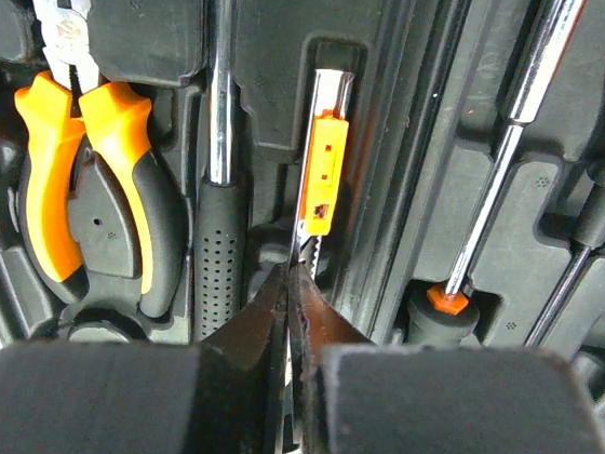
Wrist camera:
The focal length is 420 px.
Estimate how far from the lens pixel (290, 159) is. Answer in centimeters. 13.2 cm.
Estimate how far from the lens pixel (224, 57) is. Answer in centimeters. 11.9 cm.
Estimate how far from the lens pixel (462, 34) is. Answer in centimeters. 10.1 cm.
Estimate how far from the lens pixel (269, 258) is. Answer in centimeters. 15.7 cm.
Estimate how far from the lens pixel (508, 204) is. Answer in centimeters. 13.2 cm.
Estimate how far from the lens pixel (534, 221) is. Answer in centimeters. 13.4 cm.
